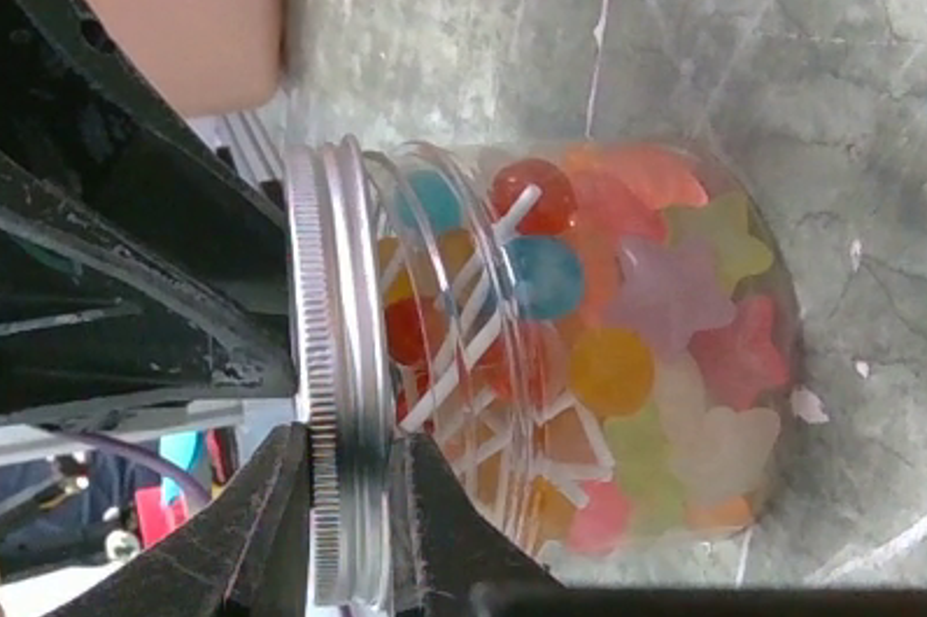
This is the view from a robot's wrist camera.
In the real world, how wide is the silver lid? [mm] Reply in plain English. -> Best guess: 12 millimetres.
What's the overall length of the silver lid? [mm] Reply in plain English. -> My estimate is 70 millimetres.
